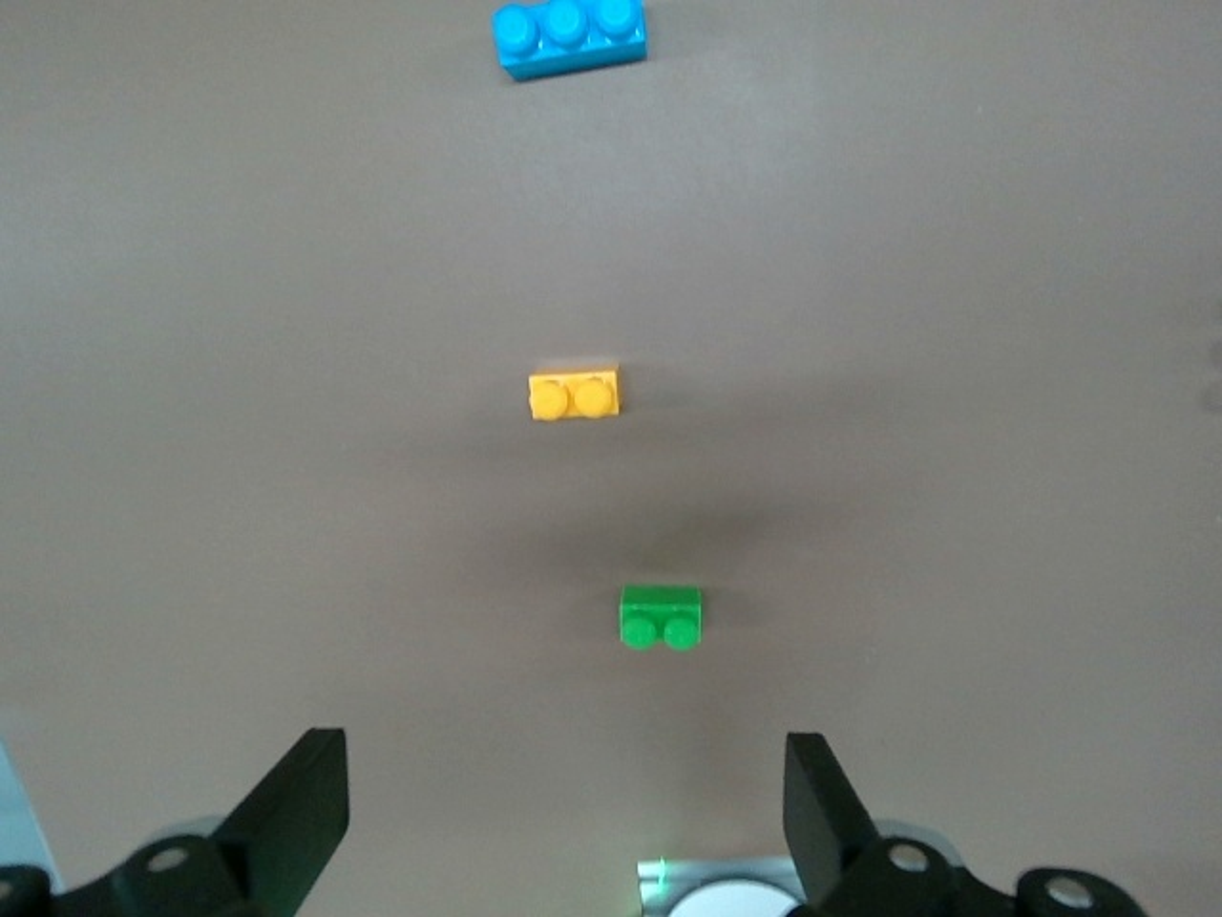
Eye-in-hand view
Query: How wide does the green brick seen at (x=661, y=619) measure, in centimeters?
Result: My estimate is 6.4 centimeters.
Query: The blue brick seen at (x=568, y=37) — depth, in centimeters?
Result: It's roughly 46.0 centimeters from the lens.
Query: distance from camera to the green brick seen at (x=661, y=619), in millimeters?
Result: Maybe 568 millimeters.
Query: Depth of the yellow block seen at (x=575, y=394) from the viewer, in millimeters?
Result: I'd estimate 521 millimeters.
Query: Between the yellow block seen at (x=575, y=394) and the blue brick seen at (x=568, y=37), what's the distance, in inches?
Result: About 8.9 inches apart.
